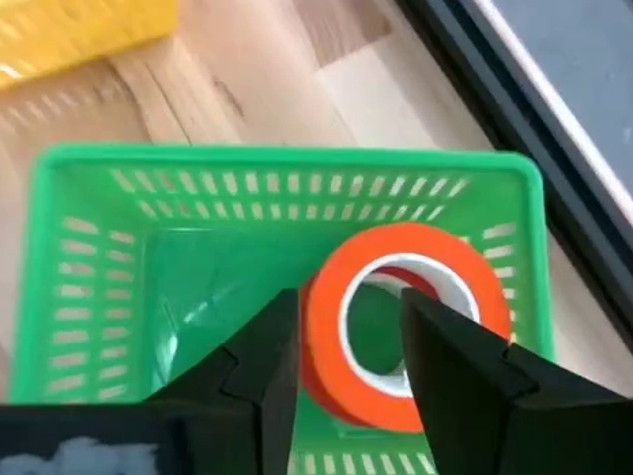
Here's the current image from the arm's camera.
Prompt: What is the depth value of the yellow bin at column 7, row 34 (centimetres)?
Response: 15.4 centimeters

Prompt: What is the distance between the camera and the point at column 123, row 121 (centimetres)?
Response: 19.1 centimeters

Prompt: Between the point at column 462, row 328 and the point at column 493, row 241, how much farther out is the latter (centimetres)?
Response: 6.2 centimeters

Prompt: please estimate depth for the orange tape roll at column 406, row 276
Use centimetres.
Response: 15.3 centimeters

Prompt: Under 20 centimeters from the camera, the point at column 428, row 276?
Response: yes

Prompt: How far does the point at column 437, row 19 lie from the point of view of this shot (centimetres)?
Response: 18.8 centimeters

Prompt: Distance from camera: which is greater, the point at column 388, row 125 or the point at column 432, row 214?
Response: the point at column 388, row 125

